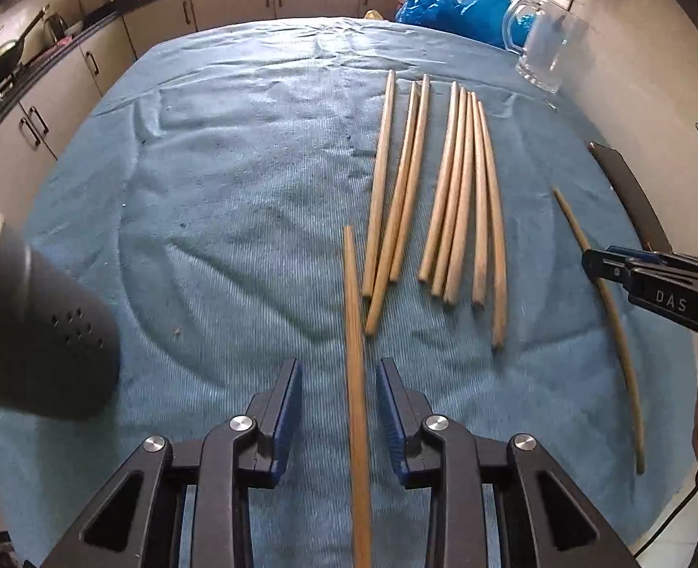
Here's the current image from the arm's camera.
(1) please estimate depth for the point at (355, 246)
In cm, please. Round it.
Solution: Somewhere near 15 centimeters.
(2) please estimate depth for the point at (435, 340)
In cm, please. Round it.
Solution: Its depth is about 14 centimeters.
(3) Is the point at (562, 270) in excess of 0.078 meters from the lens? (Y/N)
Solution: Y
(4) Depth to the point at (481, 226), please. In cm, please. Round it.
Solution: I'd say 16 centimeters.
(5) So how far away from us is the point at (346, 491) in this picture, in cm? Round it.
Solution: It's about 11 centimeters away.
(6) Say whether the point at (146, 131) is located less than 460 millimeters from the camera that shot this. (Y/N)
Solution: Y
